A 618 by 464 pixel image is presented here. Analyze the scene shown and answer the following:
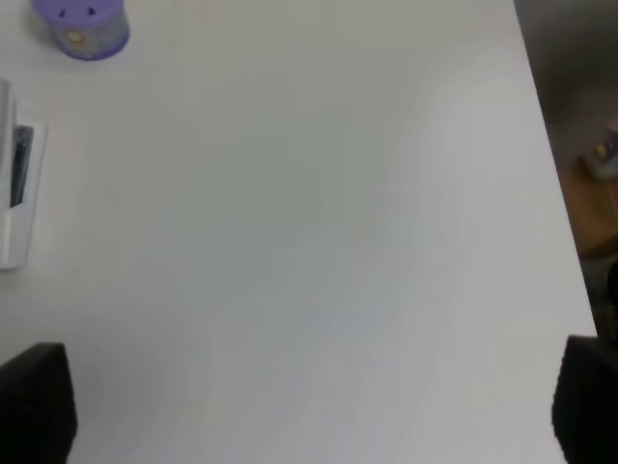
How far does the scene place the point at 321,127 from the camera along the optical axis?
530mm

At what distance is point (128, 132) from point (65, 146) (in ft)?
0.17

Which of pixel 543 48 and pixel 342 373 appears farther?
pixel 543 48

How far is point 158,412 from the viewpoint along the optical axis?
0.41 metres

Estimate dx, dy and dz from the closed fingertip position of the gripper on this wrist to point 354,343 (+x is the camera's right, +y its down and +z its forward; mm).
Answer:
(31, 55, 329)

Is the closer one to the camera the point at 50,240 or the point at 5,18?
the point at 50,240

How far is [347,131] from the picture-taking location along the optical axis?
53.1 centimetres

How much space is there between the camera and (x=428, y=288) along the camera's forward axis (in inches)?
18.76

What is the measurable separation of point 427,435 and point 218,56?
0.37 meters

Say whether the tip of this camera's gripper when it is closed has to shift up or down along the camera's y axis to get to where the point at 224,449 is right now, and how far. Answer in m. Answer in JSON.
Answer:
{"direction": "down", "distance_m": 0.119}

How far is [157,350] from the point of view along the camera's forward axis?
16.83 inches

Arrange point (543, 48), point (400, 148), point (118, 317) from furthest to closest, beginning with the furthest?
point (543, 48) > point (400, 148) > point (118, 317)

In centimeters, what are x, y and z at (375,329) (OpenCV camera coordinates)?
(5.0, 7.5, 45.6)

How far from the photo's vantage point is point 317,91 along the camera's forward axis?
546mm

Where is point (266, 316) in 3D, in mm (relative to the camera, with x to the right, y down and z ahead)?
(-34, 64, 449)

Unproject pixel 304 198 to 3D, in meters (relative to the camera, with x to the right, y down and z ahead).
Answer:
(-0.005, -0.029, 0.497)

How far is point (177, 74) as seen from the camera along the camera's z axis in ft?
1.75

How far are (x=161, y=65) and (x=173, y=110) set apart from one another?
0.165 feet

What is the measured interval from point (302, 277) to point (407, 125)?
0.18m

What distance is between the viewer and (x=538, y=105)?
1.881 feet

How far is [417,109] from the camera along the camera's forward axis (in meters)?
0.55

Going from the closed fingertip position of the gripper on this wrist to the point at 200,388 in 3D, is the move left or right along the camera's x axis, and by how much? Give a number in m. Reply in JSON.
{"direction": "left", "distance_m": 0.081}

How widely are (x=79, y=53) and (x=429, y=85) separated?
1.046ft

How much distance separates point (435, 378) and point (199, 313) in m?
0.18

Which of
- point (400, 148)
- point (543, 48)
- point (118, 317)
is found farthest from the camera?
point (543, 48)

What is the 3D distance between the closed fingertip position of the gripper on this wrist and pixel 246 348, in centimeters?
32.5

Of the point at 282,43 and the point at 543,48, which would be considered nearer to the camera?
the point at 282,43
